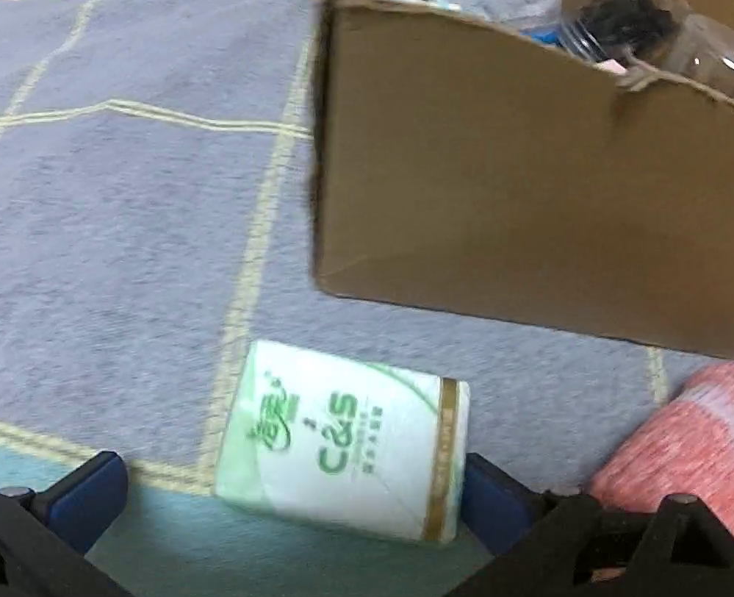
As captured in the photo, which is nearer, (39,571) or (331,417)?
(39,571)

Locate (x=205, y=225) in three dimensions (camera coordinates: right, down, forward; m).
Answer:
(-0.058, -0.027, 0.193)

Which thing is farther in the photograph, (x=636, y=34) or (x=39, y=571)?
(x=636, y=34)

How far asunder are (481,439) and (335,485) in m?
0.052

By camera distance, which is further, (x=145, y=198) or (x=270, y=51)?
(x=270, y=51)

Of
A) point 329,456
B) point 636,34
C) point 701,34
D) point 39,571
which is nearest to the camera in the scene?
point 39,571

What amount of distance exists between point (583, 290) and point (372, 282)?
0.219ft

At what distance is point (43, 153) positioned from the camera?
0.674 ft

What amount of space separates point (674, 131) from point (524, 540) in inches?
3.54

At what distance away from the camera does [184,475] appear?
144 mm

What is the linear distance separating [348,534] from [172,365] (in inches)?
2.93

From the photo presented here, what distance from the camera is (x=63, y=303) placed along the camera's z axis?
16.7 cm

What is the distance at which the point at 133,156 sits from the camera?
20.8 centimetres

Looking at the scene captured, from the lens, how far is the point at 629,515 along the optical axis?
9.1 centimetres

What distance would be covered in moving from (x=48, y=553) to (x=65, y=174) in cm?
18.0

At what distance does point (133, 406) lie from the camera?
15.2cm

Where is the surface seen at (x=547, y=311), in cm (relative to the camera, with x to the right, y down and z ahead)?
(6.0, 0.4, 17.5)

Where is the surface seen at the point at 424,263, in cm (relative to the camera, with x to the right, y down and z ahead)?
(1.7, -1.0, 16.1)

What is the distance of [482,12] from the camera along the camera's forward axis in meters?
0.244

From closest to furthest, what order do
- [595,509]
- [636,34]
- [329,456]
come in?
[595,509] → [329,456] → [636,34]

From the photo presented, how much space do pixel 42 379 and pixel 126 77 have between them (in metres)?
0.164

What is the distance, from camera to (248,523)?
0.140m

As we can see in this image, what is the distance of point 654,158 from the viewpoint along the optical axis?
11.2 centimetres
